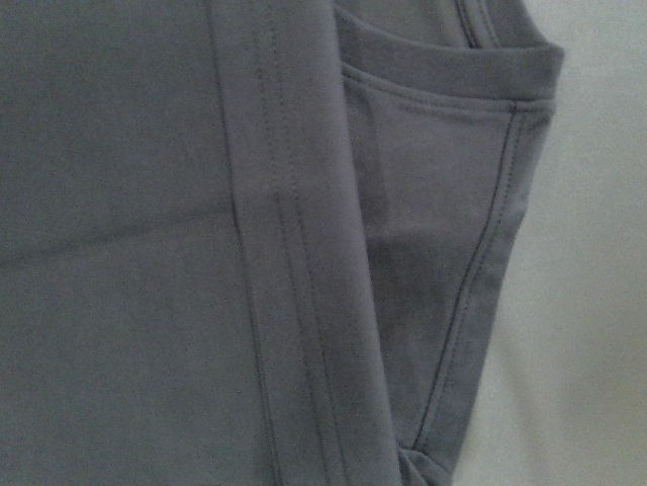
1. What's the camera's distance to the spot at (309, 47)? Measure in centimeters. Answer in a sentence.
As far as I can tell, the spot at (309, 47) is 15.9 cm from the camera.
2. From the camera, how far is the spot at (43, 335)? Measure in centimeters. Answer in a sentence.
The estimated depth of the spot at (43, 335) from the camera is 15.7 cm.
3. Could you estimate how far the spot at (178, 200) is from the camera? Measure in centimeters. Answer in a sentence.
Looking through the camera, the spot at (178, 200) is about 16.0 cm away.
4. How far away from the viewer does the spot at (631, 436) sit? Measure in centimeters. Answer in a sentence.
In this image, the depth of the spot at (631, 436) is roughly 17.0 cm.
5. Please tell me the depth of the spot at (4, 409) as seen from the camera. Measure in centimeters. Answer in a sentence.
The camera sees the spot at (4, 409) at a depth of 15.6 cm.
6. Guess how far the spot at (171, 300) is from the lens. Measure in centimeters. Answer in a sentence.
In camera coordinates, the spot at (171, 300) has a depth of 16.0 cm.
